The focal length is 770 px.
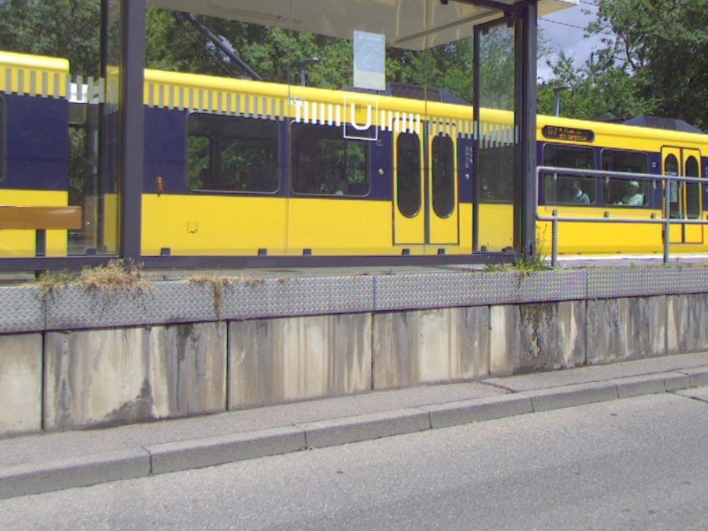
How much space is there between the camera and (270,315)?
541 centimetres

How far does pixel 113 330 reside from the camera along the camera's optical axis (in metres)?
4.75

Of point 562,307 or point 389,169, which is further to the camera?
point 389,169

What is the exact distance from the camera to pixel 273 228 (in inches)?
455

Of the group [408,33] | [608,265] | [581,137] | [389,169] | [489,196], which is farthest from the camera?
[581,137]

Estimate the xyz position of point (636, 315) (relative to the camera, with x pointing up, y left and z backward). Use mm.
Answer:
(-453, -2745, -7698)

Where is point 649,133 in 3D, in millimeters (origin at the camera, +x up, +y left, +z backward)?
(2732, -6293, -16666)

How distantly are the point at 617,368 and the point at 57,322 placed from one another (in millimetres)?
4714

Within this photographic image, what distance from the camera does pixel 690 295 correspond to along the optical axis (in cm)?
822

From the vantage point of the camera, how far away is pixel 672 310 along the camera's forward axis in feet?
26.2

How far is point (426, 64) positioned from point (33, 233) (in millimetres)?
23358

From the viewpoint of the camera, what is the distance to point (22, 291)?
4411 millimetres

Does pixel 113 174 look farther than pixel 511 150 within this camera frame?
No

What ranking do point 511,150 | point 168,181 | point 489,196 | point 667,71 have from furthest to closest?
point 667,71
point 489,196
point 168,181
point 511,150

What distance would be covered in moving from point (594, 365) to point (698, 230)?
1236cm

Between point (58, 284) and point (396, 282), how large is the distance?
2.56m

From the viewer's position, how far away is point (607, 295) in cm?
745

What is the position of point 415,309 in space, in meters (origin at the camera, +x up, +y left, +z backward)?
(-0.33, -0.48, -6.09)

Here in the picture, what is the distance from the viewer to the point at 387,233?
12.7 metres

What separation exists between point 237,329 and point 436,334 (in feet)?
5.72

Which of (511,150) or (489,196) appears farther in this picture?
(489,196)

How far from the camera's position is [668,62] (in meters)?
28.8

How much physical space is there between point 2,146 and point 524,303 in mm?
6583
